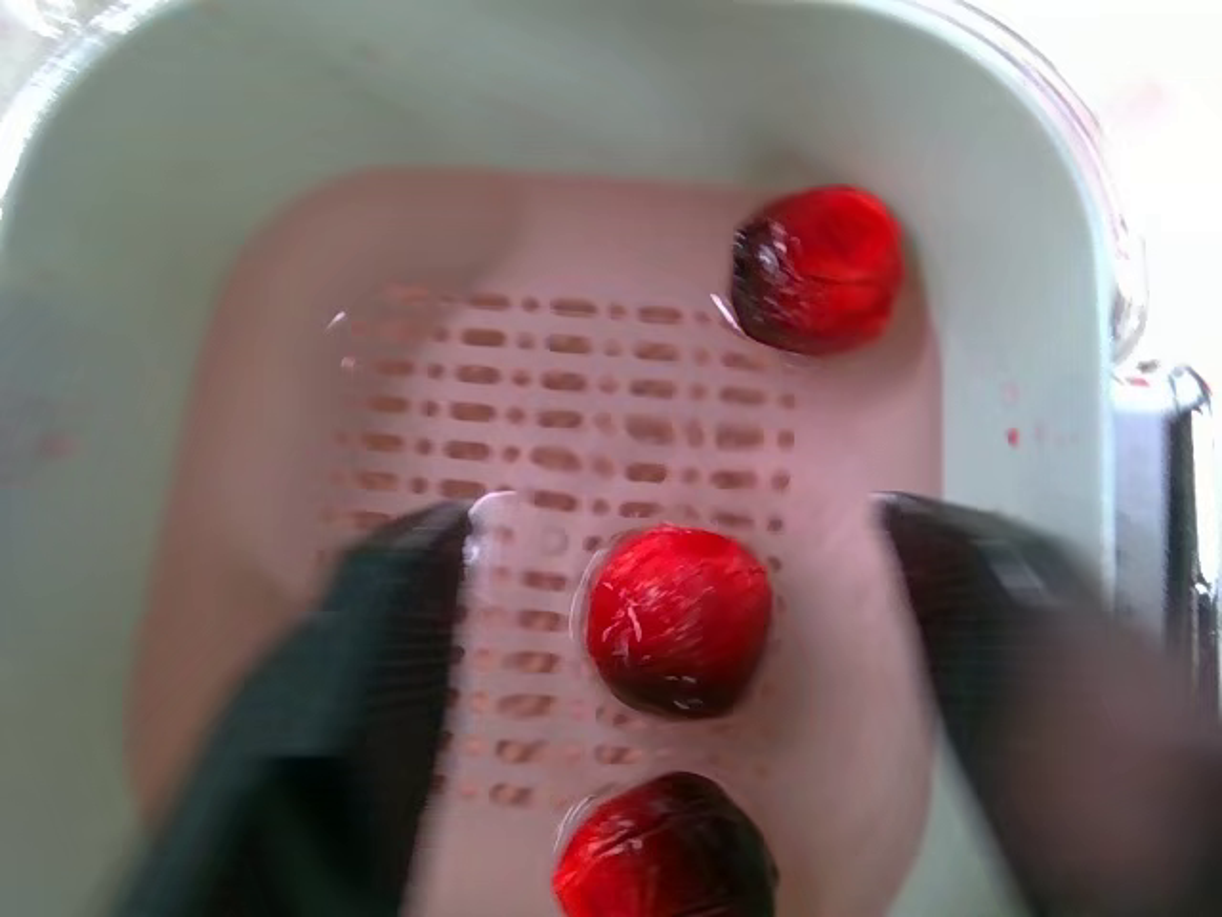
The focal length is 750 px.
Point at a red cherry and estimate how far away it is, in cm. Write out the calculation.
Location: (680, 597)
Edges: (657, 711), (698, 530)
Apparent span = √((698 − 657)² + (711 − 530)²) = 186 px
Actual span ≈ 2.9 cm
Distance = focal length × actual span / apparent span = 750 × 2.9 / 186 = 11.7 cm
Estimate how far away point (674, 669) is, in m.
0.115
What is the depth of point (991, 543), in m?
0.078
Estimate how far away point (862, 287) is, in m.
0.123
